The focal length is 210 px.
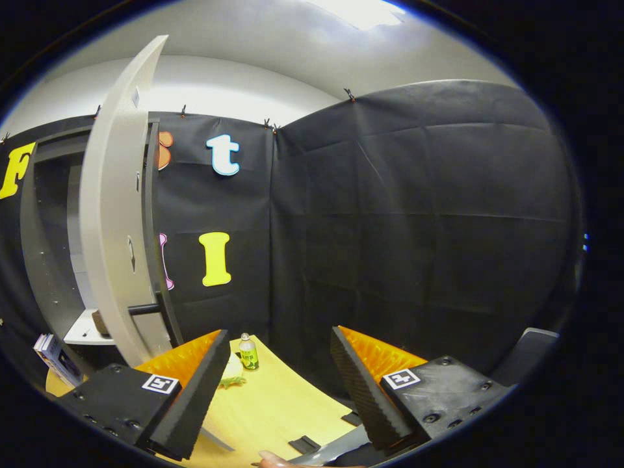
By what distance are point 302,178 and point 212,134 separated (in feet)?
2.073

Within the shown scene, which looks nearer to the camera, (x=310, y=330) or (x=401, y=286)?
(x=401, y=286)

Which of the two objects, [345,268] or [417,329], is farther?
[345,268]

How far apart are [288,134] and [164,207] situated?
0.917 meters

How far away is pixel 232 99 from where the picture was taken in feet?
3.773

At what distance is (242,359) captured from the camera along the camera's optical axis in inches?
24.93

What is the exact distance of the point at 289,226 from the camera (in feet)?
4.203

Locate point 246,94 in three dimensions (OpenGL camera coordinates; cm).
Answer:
(-43.4, 122.4, -122.5)

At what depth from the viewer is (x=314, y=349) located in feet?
3.693

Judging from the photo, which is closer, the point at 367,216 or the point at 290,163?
the point at 367,216

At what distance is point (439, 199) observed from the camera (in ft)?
2.119

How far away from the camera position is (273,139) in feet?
4.509

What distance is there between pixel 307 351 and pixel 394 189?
117.6 cm

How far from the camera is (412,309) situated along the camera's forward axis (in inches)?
28.06

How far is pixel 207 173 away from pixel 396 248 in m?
1.041

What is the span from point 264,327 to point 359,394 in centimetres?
146.5

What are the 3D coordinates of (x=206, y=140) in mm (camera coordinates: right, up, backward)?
(-586, 635, -1016)

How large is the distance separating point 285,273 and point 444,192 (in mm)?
1057

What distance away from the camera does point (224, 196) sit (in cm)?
112.6

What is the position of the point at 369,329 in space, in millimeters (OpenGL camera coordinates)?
(274, -482, -848)

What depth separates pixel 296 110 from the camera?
155.7 centimetres
